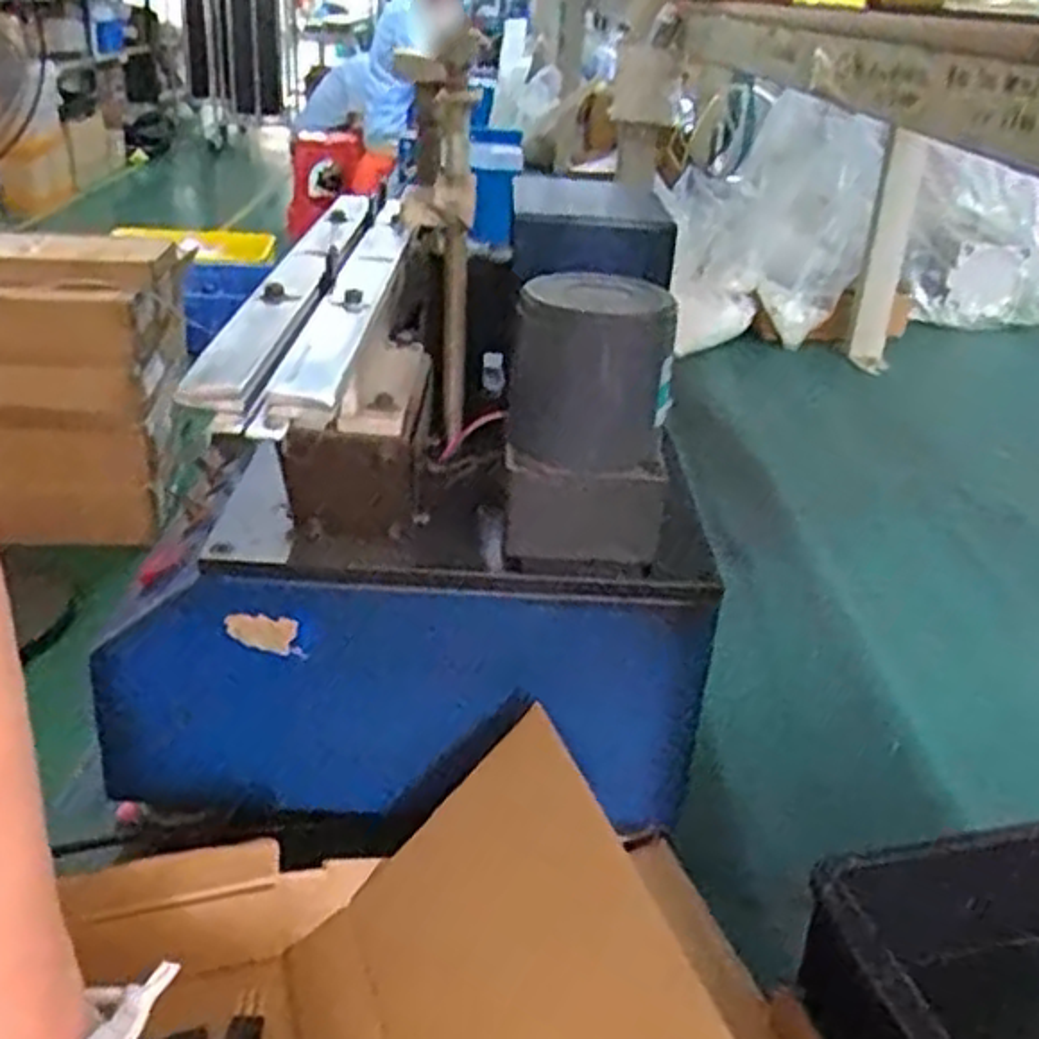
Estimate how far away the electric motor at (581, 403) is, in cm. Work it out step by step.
Endpoints: (596, 274), (579, 565)
Real size: about 14.6 cm
Size in the image = sqrt((596 - 579)^2 + (565 - 274)^2) = 291 px
Focal length: about 1030 px
Depth = focal length * real size / size in the image = 1030 * 14.6 / 291 = 51.7 cm
